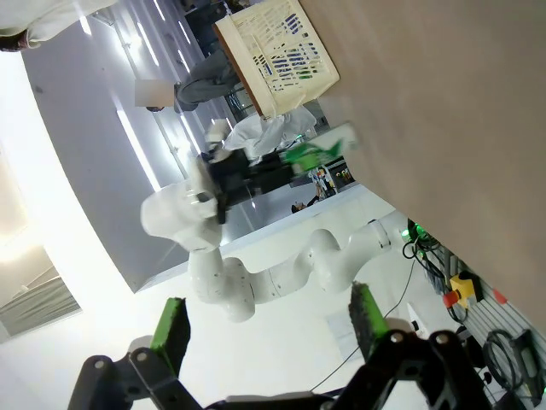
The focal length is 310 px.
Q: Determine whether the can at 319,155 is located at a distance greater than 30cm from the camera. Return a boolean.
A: True
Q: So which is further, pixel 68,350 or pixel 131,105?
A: Pixel 131,105.
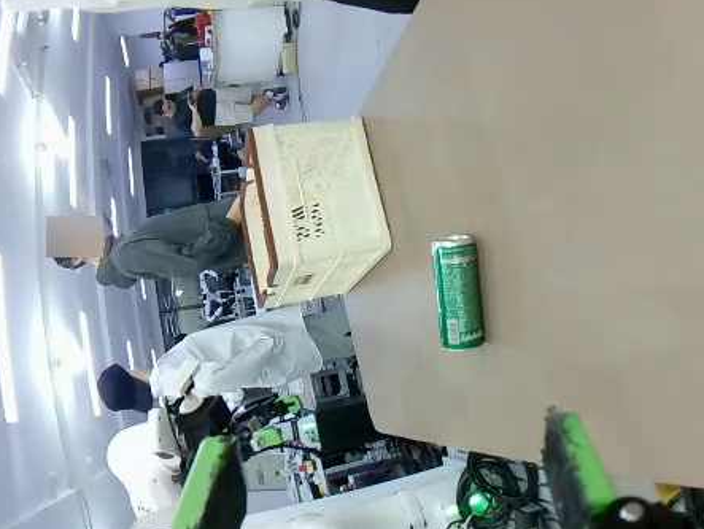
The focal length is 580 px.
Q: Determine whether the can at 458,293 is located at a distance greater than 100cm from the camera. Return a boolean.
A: False
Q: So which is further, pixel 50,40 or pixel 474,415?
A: Pixel 50,40.
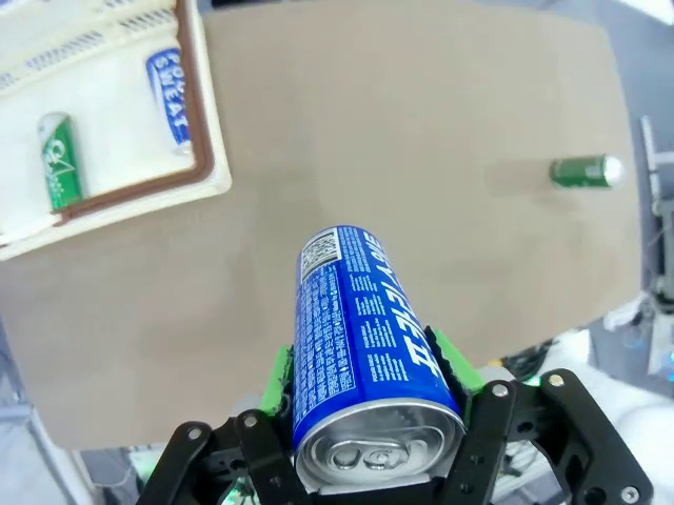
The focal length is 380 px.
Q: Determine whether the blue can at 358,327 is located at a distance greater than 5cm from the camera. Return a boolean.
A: True
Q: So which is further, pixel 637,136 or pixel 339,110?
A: Pixel 637,136.
